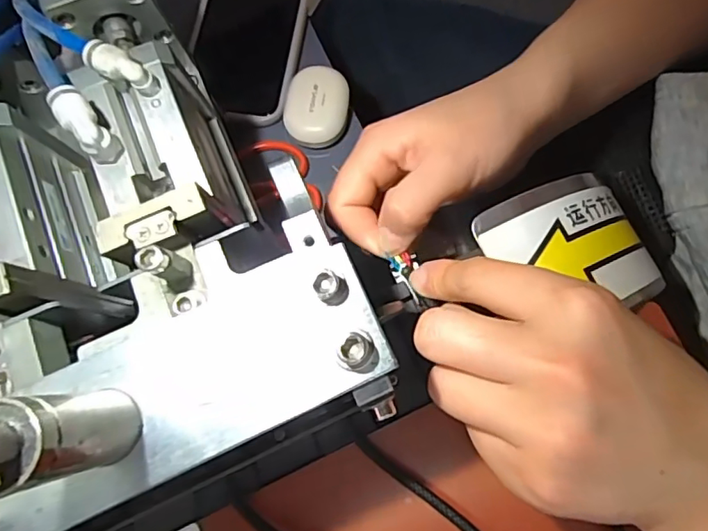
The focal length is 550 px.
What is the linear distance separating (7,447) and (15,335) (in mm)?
106

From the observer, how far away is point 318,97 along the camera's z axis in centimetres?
38.0

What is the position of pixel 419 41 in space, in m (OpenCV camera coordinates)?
(0.065, -0.217, 0.505)

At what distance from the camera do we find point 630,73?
27.6 cm

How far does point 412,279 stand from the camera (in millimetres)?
227

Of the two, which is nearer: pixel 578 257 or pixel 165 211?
pixel 165 211

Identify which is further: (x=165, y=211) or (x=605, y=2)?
(x=605, y=2)

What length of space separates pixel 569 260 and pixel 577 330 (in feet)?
0.25

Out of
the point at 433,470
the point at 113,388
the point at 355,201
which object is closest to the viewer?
the point at 113,388

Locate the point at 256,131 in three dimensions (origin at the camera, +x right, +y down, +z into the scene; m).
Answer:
(-0.069, -0.099, 0.398)

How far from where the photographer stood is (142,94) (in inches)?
9.06

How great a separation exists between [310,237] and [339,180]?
78mm

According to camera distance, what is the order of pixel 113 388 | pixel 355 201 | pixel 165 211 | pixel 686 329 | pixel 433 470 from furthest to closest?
1. pixel 686 329
2. pixel 355 201
3. pixel 433 470
4. pixel 165 211
5. pixel 113 388

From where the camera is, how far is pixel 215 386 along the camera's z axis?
163mm

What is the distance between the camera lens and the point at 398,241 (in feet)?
0.78

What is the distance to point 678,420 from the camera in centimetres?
16.1

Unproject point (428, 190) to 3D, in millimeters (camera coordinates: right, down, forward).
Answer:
(32, -32, 223)

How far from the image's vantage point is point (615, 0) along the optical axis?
262 mm

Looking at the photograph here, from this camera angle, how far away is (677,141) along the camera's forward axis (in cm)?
27.9

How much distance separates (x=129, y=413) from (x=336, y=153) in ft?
0.89

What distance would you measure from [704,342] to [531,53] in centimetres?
18.3

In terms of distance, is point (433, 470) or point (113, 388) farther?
point (433, 470)

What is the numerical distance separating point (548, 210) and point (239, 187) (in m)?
0.15
